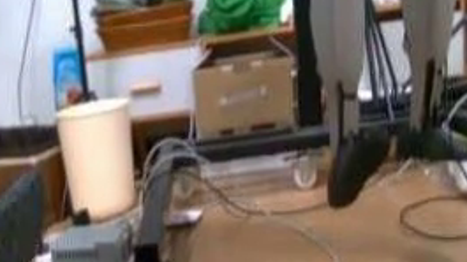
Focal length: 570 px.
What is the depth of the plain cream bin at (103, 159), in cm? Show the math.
Actual size: about 20.4 cm
Edges: (66, 166), (130, 155)
Size in pixels = sqrt((130 - 66)^2 + (166 - 155)^2) = 65 px
Distance = focal length * actual size / size in pixels = 570 * 20.4 / 65 = 178.9 cm
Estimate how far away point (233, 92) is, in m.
2.064
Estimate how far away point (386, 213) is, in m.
1.587
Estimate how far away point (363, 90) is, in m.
2.246
